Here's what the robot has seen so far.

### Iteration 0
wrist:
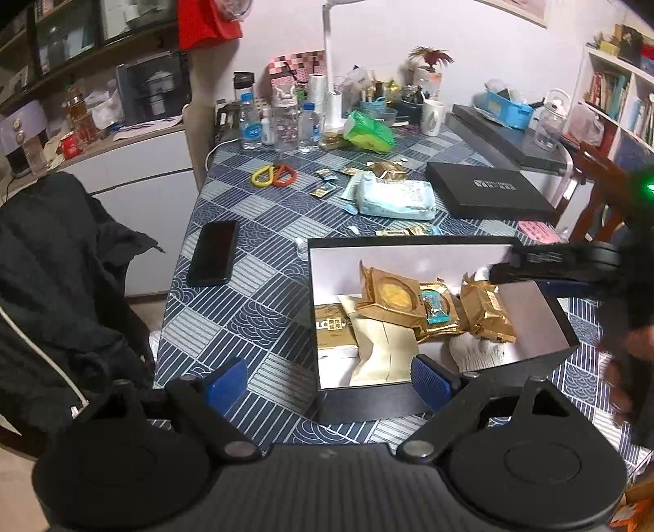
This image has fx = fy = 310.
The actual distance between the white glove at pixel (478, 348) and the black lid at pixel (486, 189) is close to 46 centimeters.

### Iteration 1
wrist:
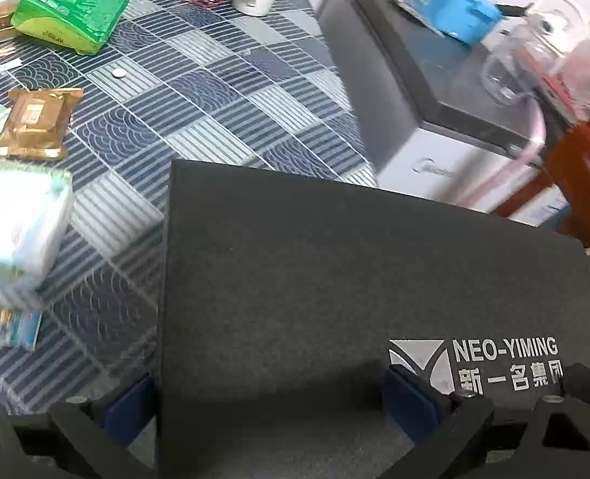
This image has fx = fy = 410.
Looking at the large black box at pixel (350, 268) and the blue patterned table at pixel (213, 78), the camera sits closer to the large black box.
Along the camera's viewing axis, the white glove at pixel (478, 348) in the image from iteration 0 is 37 centimeters out.
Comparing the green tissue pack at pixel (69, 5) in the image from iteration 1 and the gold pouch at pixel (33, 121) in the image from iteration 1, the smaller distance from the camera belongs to the gold pouch.
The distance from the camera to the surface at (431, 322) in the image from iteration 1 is 17 centimeters.
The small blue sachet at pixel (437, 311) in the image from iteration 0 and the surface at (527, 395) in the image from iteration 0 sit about 33 centimeters from each other.
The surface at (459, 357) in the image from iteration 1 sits 17 centimeters from the camera.
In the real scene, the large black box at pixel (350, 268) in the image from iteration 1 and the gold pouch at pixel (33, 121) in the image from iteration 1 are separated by 34 centimeters, point to point.
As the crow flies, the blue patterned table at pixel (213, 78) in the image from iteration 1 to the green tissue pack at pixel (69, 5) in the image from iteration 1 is 22 centimeters.
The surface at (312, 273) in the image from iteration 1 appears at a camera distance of 16 centimeters.
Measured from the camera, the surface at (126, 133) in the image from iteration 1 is 40 centimeters away.
